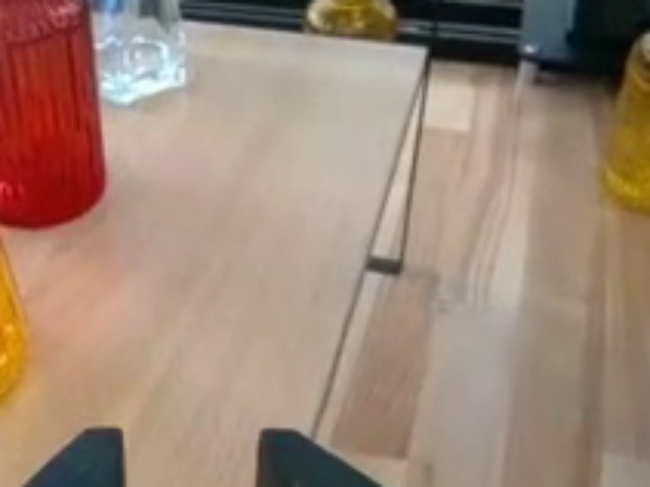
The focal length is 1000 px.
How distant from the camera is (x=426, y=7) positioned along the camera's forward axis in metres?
0.822

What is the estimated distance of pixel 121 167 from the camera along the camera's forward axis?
43.3cm

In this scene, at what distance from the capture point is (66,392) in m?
0.332

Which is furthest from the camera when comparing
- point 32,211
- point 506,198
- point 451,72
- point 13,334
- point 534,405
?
point 451,72

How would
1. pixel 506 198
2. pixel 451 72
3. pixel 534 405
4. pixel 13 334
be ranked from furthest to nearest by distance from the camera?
pixel 451 72
pixel 506 198
pixel 534 405
pixel 13 334

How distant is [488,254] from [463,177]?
78 millimetres

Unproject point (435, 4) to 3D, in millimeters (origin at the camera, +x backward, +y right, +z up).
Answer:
(-826, 81, 185)

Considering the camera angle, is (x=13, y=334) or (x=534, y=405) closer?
(x=13, y=334)

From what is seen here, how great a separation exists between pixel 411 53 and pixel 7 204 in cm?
22.1

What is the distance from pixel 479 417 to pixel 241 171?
189 millimetres

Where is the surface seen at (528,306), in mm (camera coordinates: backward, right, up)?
(-594, 110, -36)

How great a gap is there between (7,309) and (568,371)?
332mm

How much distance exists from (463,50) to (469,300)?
26.6cm

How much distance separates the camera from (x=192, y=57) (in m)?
0.503

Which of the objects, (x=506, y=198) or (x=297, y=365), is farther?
(x=506, y=198)

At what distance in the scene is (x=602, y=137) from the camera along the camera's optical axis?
72.6 cm

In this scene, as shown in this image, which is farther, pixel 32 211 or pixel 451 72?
pixel 451 72

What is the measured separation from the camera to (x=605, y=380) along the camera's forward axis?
1.822 ft

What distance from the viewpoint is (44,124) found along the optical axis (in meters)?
0.374

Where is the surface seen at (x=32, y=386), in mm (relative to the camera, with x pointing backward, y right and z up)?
(-334, -101, -50)

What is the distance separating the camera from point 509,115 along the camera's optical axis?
0.743 meters

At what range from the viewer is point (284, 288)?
0.381 meters

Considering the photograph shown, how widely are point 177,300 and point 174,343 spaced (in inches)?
0.88
